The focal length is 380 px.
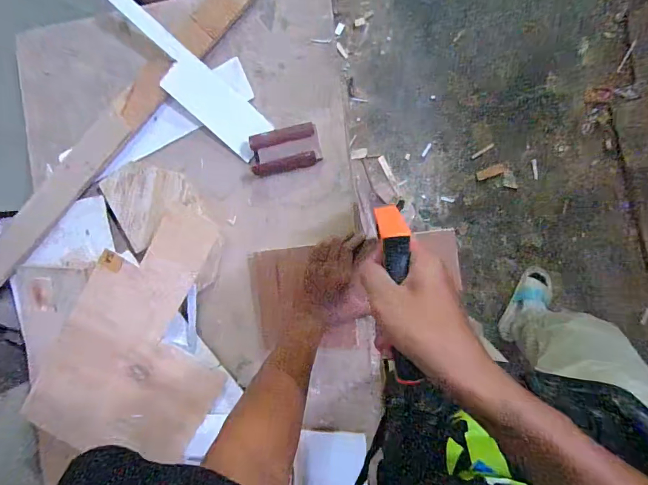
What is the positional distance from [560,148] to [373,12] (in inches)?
30.36

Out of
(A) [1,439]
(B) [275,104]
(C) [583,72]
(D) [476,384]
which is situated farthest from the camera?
(C) [583,72]

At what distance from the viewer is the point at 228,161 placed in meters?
0.599

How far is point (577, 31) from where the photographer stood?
1.179m

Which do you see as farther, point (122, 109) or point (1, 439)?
point (1, 439)

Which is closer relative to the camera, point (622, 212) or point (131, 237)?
point (131, 237)

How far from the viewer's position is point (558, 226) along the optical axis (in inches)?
51.34

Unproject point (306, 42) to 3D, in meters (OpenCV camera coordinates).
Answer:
(-0.028, -0.309, 0.576)

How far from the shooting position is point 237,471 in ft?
1.015

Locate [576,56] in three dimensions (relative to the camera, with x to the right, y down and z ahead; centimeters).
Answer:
(79.4, -58.7, 119.5)

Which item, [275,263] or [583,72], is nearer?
[275,263]

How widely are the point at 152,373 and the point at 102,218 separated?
269 mm

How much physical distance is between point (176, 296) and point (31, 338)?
281 millimetres

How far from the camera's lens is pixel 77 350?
2.096ft

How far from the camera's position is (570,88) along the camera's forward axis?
1.205m

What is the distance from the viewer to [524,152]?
1.278 m

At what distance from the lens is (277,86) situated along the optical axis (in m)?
0.582

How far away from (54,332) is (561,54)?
151.6cm

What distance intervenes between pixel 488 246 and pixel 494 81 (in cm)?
55.6

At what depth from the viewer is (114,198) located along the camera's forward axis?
24.35 inches

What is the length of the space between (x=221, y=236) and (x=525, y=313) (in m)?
1.102

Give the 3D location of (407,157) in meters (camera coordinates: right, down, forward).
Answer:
(0.291, -0.298, 1.332)

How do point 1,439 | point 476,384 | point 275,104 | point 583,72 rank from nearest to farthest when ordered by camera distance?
point 476,384
point 275,104
point 1,439
point 583,72
